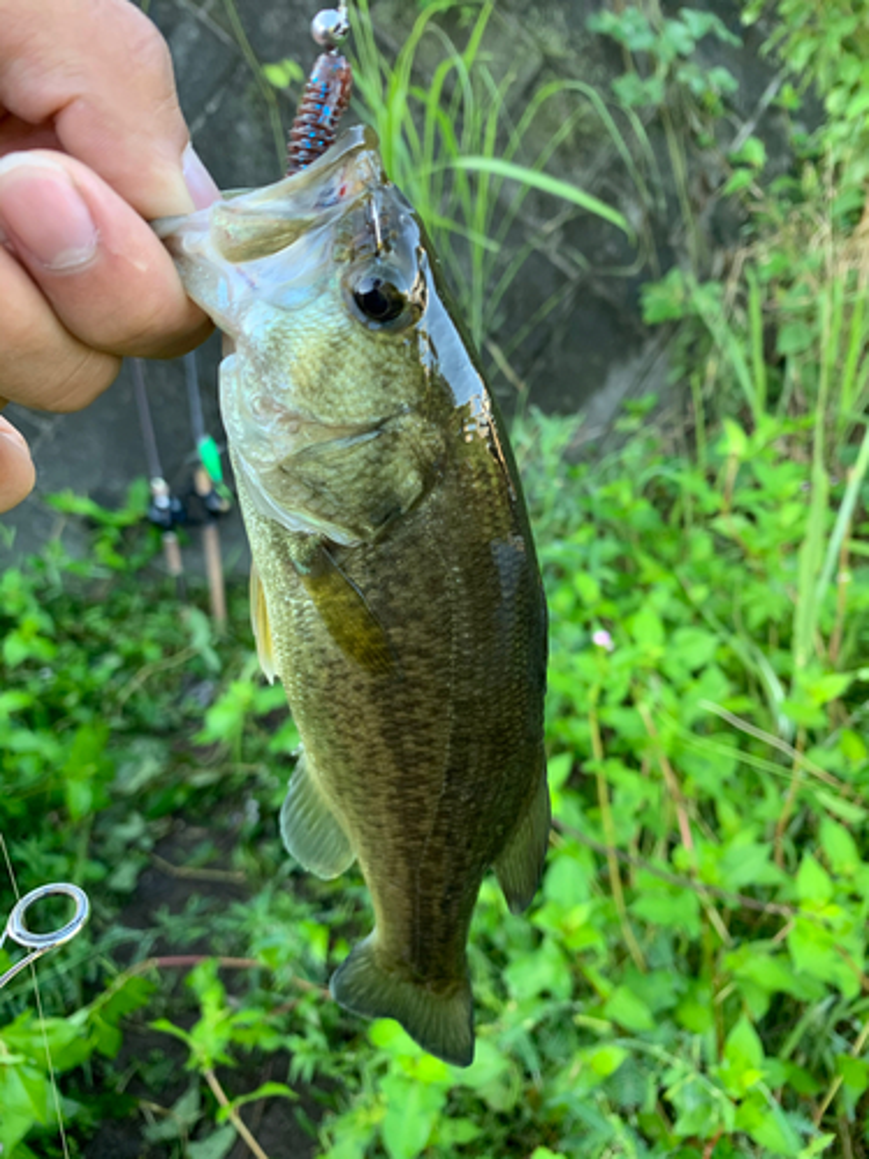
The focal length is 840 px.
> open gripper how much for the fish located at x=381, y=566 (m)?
0.068 metres
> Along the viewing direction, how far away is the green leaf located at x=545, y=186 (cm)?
41.7 centimetres
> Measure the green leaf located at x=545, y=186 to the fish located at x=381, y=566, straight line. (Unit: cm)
29.5 centimetres
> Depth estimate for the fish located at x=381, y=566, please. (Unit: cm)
20.2 centimetres
